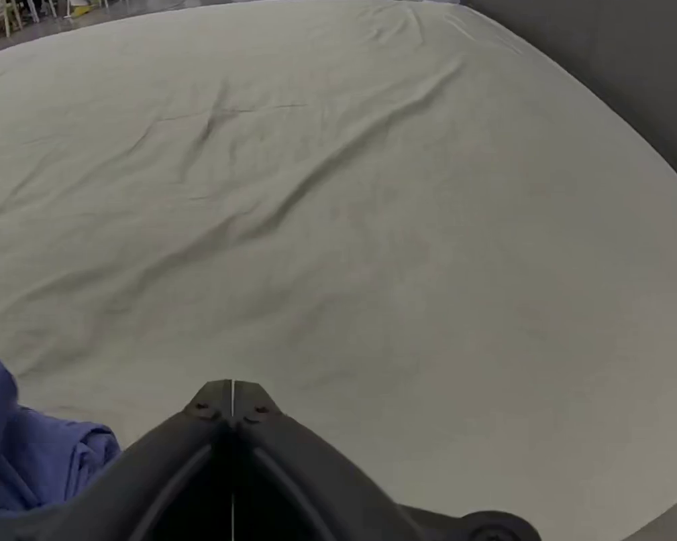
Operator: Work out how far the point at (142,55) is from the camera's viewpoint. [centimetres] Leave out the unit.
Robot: 71.5
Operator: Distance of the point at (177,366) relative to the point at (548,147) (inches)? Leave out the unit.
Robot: 23.2
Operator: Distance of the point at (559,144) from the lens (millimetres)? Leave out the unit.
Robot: 546
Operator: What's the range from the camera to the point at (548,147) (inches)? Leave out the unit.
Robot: 21.1
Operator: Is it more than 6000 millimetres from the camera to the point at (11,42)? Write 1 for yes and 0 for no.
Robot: 0
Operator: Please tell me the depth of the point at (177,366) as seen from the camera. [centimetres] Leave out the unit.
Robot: 28.4
